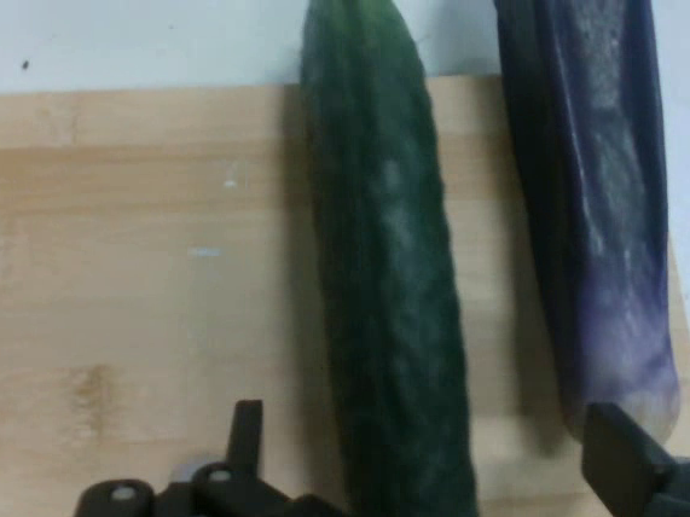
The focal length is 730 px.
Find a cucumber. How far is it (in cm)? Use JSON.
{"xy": [395, 350], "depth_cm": 18.4}
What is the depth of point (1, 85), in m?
0.259
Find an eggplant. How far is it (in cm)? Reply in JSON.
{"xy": [578, 59], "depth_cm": 20.3}
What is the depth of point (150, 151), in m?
0.231
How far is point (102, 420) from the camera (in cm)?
21.0
